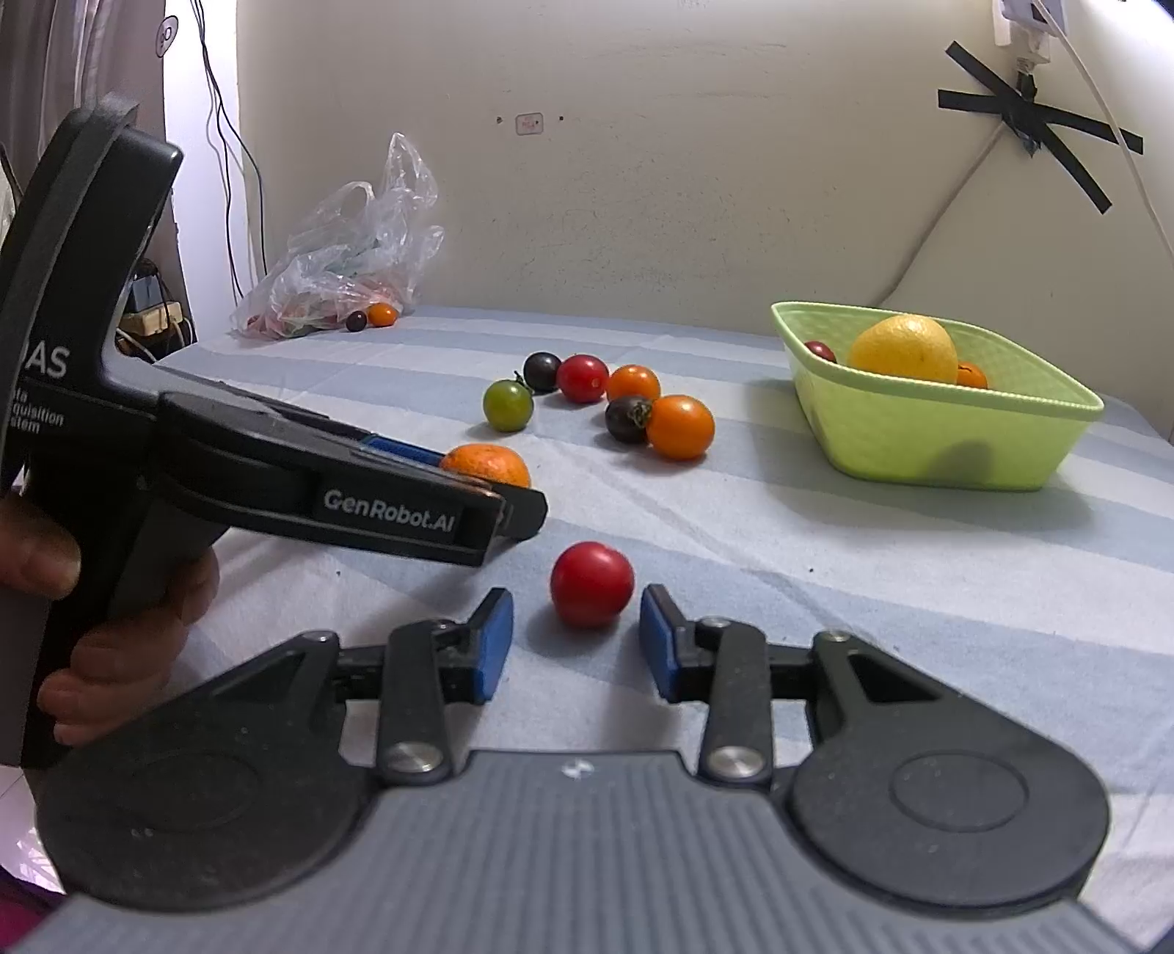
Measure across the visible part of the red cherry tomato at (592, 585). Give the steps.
True size ≈ 2.6 cm
Opposite edges: (592, 541), (592, 630)
Size in the image = 630 − 541 = 89 px
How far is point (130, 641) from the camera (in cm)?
10.6
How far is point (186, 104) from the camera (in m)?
0.556
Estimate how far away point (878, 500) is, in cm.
20.9
